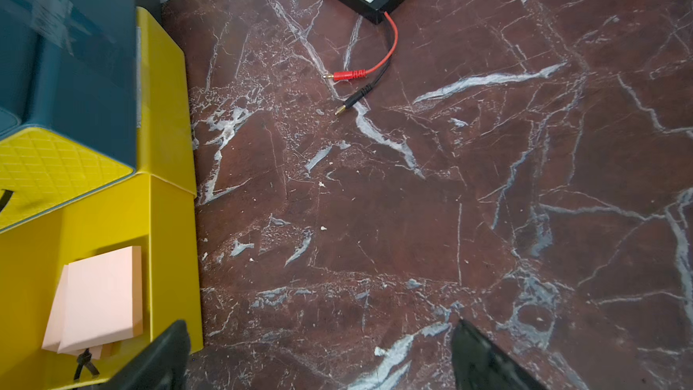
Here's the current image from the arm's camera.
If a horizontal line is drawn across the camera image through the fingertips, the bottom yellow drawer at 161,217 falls above it.
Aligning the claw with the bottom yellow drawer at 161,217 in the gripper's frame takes 13.8 centimetres to the left and 4.1 centimetres down.
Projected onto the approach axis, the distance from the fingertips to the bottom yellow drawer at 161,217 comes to 12.9 centimetres.
